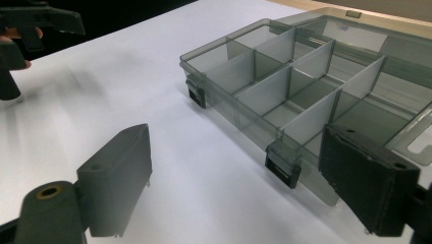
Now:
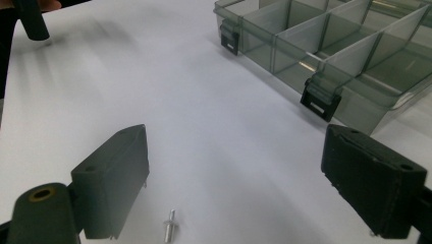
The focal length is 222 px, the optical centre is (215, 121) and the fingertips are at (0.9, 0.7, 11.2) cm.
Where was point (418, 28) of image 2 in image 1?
[379, 76]
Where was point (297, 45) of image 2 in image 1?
[257, 106]
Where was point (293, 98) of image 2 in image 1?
[260, 158]
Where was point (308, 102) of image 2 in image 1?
[272, 166]
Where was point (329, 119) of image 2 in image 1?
[294, 185]
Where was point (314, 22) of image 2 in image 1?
[275, 77]
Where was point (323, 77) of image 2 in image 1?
[282, 147]
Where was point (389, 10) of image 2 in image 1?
[351, 56]
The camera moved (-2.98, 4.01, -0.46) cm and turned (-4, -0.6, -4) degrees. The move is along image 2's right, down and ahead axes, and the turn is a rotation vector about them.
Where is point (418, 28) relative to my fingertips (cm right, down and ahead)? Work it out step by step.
Match in image 1: (379, 76)
Lens distortion: small
Without the rotation = (379, 76) rotated by (4, 0.6, 4) degrees = (388, 71)
Disparity in y = 71 - 28 = 43 px
Pixels from centre = 71 - 121 = -50 px
Depth = (focal length * move down - pixels from centre * move ahead) / disparity = (222 * 4.01 - (-50) * (-0.46)) / 43 = (890.22 - 23) / 43 = 867.22 / 43 = 20.2 cm
Right of the camera = (x - centre x) * depth / focal length = (418 - 215) * 20.2 / 222 = 18.5 cm
Down from the camera = (y - centre y) * depth / focal length = (28 - 121) * 20.2 / 222 = -8.5 cm
Offset = (right, down, depth) - fingertips = (18.5, -8.5, 20.2) - (0.9, 0.7, 11.2) = (17.6, -9.2, 9.0) cm
Is that point where the fingertips would close? no
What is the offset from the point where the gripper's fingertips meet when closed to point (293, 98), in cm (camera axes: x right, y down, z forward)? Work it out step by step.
Match in image 1: (260, 158)
Lens distortion: small
Without the rotation = (260, 158) rotated by (4, 0.6, 4) degrees = (260, 145)
Disparity in y = 145 - 98 = 47 px
Pixels from centre = 145 - 121 = 24 px
Depth = (focal length * move down - pixels from centre * move ahead) / disparity = (222 * 4.01 - 24 * (-0.46)) / 47 = (890.22 - (-11.04)) / 47 = 901.26 / 47 = 19.2 cm
Right of the camera = (x - centre x) * depth / focal length = (293 - 215) * 19.2 / 222 = 6.7 cm
Down from the camera = (y - centre y) * depth / focal length = (98 - 121) * 19.2 / 222 = -2.0 cm
Offset = (right, down, depth) - fingertips = (6.7, -2.0, 19.2) - (0.9, 0.7, 11.2) = (5.8, -2.7, 8.0) cm
Is that point where the fingertips would close? no
